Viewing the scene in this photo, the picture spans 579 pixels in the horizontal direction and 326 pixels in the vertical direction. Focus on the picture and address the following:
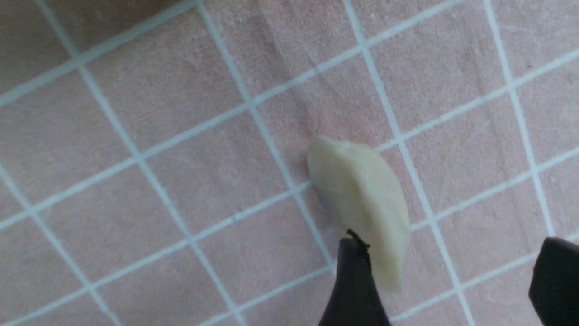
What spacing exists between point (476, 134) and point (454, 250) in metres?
0.056

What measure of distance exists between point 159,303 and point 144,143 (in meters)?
0.073

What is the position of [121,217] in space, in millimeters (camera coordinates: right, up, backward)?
(-71, -21, -170)

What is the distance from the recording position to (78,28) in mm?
150

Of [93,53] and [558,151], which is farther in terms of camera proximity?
[558,151]

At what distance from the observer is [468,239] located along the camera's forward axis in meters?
0.193

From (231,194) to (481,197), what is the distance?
114 millimetres

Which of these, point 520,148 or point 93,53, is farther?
point 520,148

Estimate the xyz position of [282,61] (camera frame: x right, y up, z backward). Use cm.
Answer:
(-0.4, 4.2, -16.2)

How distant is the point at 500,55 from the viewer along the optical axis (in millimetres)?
172

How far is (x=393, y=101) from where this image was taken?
0.564 feet

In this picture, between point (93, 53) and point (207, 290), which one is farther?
point (207, 290)

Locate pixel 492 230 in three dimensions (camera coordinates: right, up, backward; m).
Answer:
(0.094, -0.029, -0.194)

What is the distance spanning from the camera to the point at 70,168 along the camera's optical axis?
0.533ft

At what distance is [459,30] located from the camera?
0.550ft

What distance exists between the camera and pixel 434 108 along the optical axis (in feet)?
0.574

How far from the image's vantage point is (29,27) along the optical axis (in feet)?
0.486

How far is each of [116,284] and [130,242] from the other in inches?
0.81

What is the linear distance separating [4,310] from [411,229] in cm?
18.2

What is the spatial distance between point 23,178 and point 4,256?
0.116 feet

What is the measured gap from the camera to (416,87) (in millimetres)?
172
